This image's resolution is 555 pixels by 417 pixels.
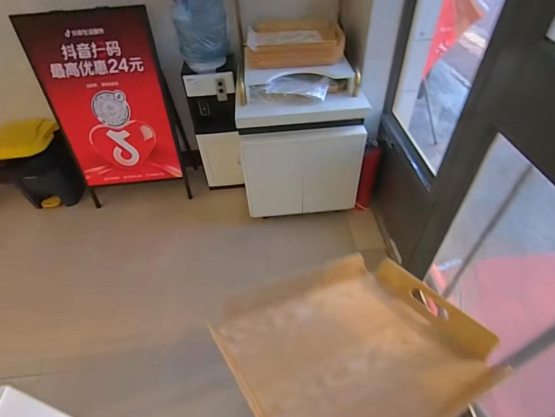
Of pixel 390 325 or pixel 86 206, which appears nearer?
pixel 390 325

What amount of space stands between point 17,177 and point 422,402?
223.3 centimetres

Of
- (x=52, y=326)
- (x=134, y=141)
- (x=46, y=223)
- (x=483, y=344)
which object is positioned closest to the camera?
(x=483, y=344)

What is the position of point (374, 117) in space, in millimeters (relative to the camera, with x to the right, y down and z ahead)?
(485, -455, 1621)

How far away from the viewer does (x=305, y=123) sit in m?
1.486

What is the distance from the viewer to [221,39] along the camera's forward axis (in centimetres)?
150.8

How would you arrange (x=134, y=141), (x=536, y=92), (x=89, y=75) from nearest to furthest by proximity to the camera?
(x=536, y=92), (x=89, y=75), (x=134, y=141)

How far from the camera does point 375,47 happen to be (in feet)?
4.702

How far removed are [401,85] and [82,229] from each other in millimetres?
2011

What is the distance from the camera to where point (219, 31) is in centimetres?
147.9

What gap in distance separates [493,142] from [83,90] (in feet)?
5.796

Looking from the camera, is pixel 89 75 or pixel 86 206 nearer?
pixel 89 75

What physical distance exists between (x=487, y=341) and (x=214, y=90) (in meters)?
1.499

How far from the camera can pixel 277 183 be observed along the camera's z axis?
168.7cm

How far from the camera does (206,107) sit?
170.0cm

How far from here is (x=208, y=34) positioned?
1462mm

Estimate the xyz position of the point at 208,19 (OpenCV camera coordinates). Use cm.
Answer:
(-30.5, -82.7, 142.5)

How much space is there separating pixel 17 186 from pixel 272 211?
1.488 metres

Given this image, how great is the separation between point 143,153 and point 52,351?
104.4 cm

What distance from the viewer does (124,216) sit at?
208.5 centimetres

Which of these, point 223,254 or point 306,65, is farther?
point 223,254

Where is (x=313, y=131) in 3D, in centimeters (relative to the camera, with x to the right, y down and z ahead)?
(17.0, -35.8, 151.8)

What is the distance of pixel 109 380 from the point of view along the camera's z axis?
1.307 meters
